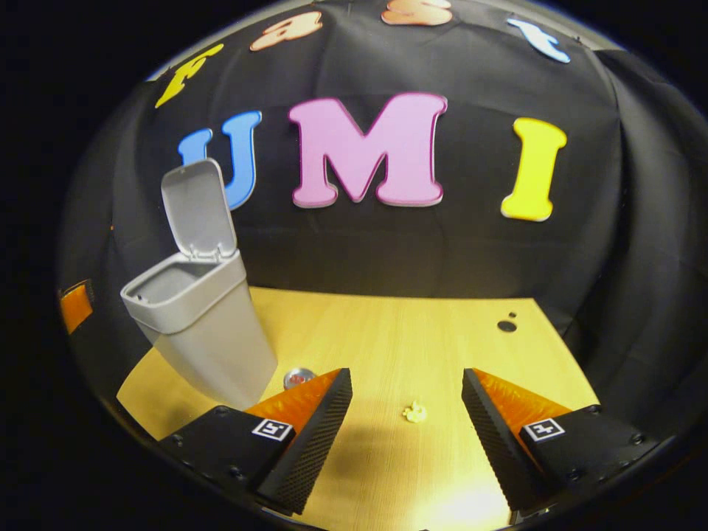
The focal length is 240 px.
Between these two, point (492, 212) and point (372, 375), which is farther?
point (492, 212)

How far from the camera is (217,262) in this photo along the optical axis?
0.385m

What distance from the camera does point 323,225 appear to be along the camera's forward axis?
1.931 ft

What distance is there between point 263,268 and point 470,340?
0.646 m

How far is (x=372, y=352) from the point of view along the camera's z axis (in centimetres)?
48.3

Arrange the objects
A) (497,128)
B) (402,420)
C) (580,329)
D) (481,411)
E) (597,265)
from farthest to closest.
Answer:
(580,329) → (597,265) → (497,128) → (402,420) → (481,411)

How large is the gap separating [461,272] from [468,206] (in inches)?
8.56

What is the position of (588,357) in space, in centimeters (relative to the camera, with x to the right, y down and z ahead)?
(78.0, 36.3, 43.1)

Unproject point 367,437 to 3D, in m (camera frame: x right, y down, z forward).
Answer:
(0.004, 0.313, 0.282)

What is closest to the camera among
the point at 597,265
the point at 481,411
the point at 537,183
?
the point at 481,411

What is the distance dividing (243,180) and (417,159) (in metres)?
0.447

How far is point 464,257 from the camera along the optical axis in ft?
1.859

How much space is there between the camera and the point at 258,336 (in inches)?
16.05

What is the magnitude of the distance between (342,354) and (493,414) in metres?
0.447

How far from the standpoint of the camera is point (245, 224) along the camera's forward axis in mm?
629

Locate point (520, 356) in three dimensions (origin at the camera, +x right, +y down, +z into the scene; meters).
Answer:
(0.369, 0.239, 0.397)

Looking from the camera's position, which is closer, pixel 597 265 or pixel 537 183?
pixel 537 183

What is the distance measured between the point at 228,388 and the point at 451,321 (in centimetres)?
54.7

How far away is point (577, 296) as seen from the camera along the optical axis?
53.0 cm

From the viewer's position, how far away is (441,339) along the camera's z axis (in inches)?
19.64

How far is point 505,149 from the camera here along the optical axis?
1.253ft

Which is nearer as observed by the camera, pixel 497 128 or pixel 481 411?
pixel 481 411

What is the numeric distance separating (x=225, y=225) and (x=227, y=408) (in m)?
0.361
